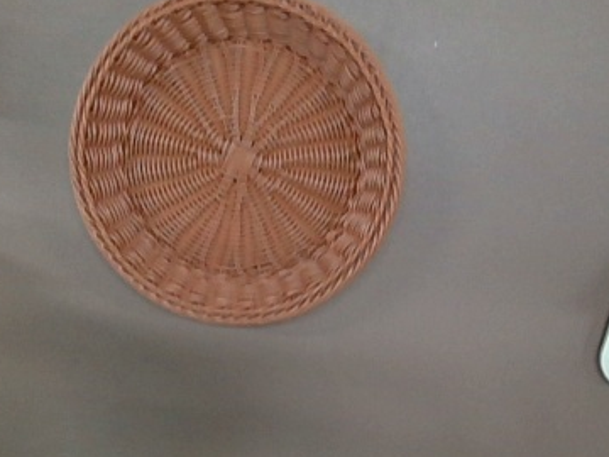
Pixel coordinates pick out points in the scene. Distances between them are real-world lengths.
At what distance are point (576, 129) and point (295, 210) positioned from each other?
0.282m

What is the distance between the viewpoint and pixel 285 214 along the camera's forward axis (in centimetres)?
63.2

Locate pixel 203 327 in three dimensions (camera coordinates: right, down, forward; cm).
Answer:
(-10.1, 10.0, 65.3)

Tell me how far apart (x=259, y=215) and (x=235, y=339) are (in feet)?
0.420

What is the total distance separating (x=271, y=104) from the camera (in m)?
0.621

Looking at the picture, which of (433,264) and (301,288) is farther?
(433,264)

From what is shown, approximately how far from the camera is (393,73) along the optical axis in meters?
0.634

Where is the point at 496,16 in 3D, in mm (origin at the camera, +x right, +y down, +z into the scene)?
(178, -196, 632)

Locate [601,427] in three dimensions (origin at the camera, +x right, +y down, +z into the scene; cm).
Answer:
(31.4, 21.0, 67.2)

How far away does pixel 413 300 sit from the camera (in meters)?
0.655

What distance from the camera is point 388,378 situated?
662 millimetres

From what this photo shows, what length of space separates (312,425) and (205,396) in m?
0.114

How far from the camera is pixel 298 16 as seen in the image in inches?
22.68

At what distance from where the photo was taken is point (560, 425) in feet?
2.201

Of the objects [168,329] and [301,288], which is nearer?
[301,288]

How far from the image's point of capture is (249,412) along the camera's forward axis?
66.3 cm

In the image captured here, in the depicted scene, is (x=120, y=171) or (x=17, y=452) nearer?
(x=120, y=171)

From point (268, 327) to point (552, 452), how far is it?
331 mm

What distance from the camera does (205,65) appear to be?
2.029 ft

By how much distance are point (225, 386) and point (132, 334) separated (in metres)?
0.108

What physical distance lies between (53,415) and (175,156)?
0.295 m
